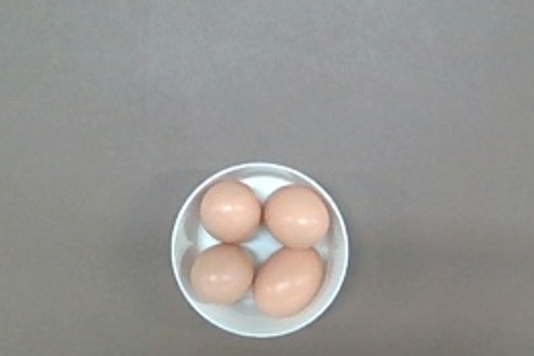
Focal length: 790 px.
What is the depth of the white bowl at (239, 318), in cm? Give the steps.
Actual size ≈ 12.0 cm
Edge pixels: (259, 162), (259, 336)
Apparent size = 336 − 162 = 174 px
Depth = focal length × actual size ÷ apparent size = 790 × 12.0 ÷ 174 = 54.5 cm
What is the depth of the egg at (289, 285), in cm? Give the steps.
Actual size ≈ 4.5 cm
Edge pixels: (289, 249), (289, 316)
Apparent size = 316 − 249 = 67 px
Depth = focal length × actual size ÷ apparent size = 790 × 4.5 ÷ 67 = 53.1 cm
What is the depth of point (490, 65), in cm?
55.4
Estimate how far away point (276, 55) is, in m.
0.554
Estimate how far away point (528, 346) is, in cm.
58.1
